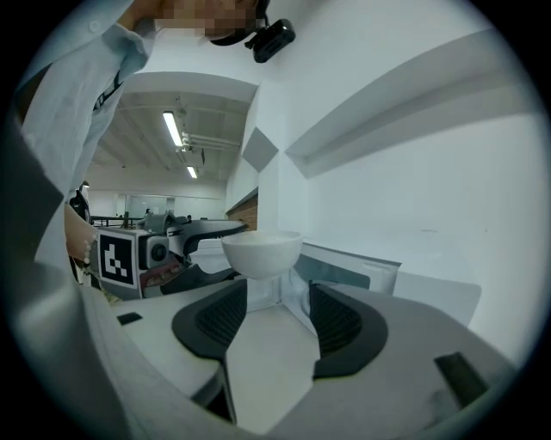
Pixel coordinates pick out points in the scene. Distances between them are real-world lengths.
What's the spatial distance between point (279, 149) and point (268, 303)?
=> Approximately 28.6 inches.
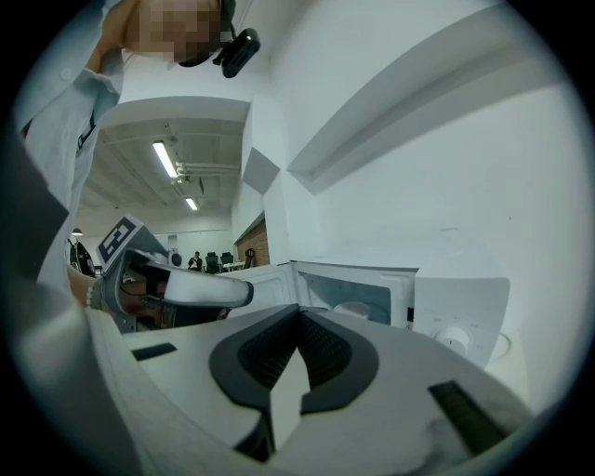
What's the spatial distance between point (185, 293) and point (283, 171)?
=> Approximately 28.2 inches.
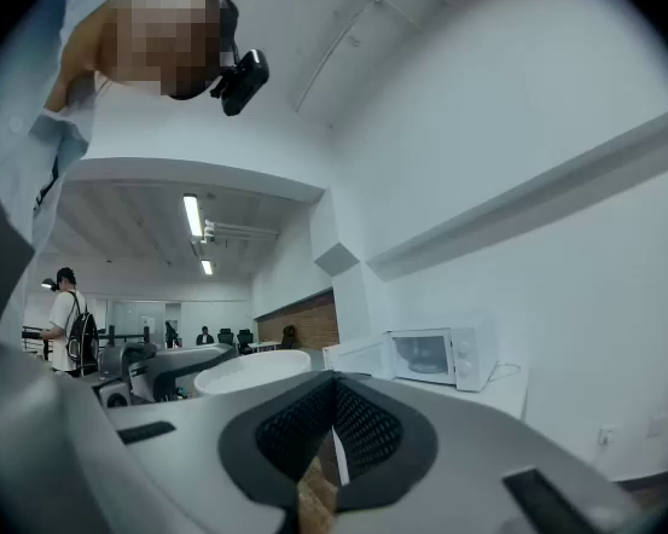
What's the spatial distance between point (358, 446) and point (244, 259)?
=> Approximately 202.2 inches.
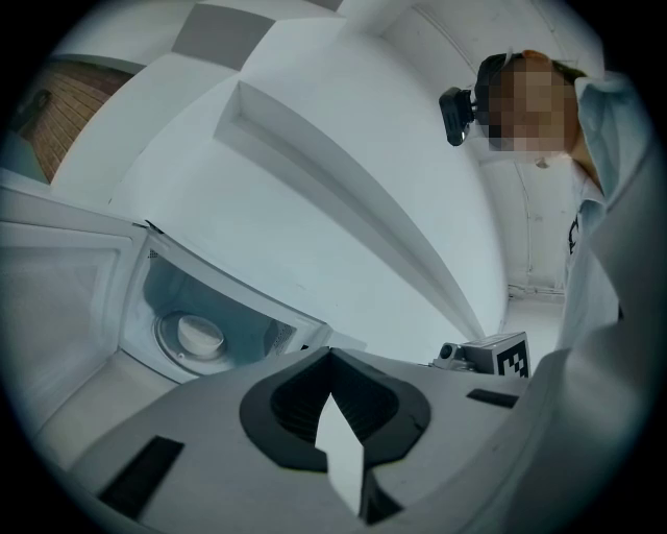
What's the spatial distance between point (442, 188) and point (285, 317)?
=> Approximately 36.4 inches.
